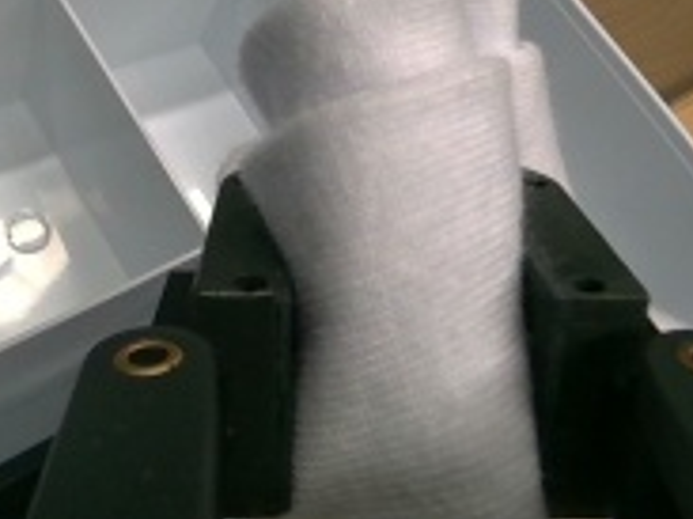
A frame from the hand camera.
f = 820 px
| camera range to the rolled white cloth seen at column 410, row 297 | 8.4 centimetres |
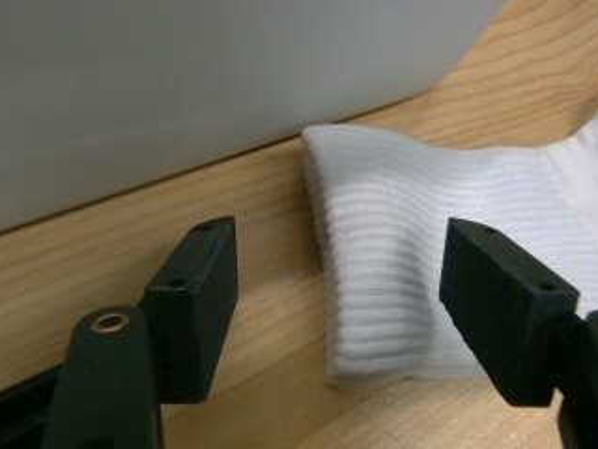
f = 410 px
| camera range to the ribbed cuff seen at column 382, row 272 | 15.5 centimetres |
